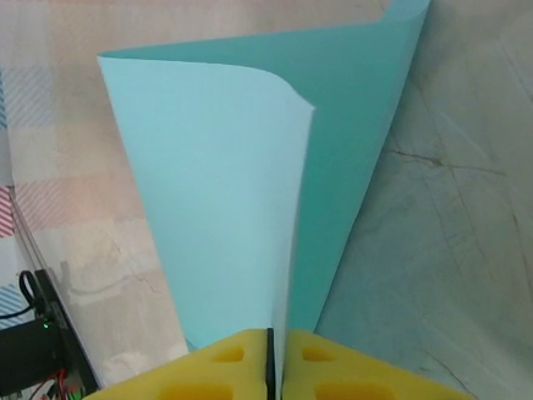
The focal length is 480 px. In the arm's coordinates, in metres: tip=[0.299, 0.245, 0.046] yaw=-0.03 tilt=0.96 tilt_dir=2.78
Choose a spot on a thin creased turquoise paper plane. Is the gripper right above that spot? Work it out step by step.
Thin creased turquoise paper plane: at (214, 113)
Going straight down, the gripper lands at: (398, 302)
Error right in the image ≈ -0.014 m
Error up in the image ≈ 0.046 m
Image right, in the arm's axes = (cos(yaw), sin(yaw)) = (cos(-0.03), sin(-0.03)) = (1.000, -0.030)
Image up, in the arm's axes = (-sin(yaw), cos(yaw)) = (0.030, 1.000)
Move = error right × image right + error up × image up = -0.014 × (1.000, -0.030) + 0.046 × (0.030, 1.000) = (-0.013, 0.046) m
New position = tip + move = (0.299, 0.245) + (-0.013, 0.046) = (0.286, 0.291) m
Distance to move = √((-0.013)² + 0.046²) = 0.048 m
Lined up (within 0.02 m)? 0.048 ≥ 0.02, so no
